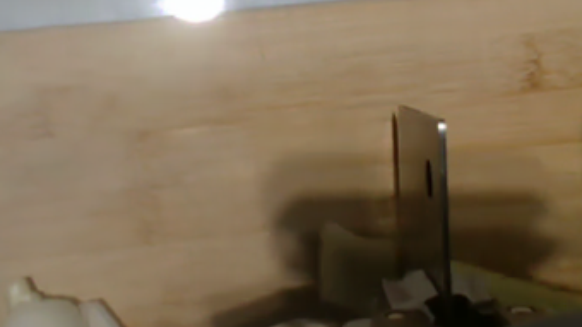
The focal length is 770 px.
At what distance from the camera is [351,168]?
10.78 inches

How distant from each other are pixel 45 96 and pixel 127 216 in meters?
0.05

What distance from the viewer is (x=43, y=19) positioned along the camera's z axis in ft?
0.92

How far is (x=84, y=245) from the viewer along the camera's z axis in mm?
270

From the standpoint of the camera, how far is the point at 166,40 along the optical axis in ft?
0.87

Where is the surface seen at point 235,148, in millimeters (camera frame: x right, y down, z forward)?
(-19, -5, 270)

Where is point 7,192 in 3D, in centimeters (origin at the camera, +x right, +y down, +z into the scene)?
(-9.6, 1.0, 26.6)

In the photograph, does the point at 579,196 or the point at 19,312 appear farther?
the point at 579,196

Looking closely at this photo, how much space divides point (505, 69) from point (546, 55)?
1.6cm

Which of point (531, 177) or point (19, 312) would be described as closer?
point (19, 312)

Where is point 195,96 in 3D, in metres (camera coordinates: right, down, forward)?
(-0.033, -0.023, 0.267)

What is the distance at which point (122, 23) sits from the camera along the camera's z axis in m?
0.26

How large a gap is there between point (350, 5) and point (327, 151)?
0.05m

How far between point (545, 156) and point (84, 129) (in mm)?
163

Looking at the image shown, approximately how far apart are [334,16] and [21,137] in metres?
0.12

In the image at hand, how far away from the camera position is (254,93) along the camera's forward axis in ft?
0.88

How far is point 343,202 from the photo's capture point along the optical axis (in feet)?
0.90

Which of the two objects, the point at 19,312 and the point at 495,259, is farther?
the point at 495,259

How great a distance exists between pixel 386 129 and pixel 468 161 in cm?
3.2

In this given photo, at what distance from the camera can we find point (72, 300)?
27.1cm

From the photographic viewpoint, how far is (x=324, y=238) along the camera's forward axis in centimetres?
27.5
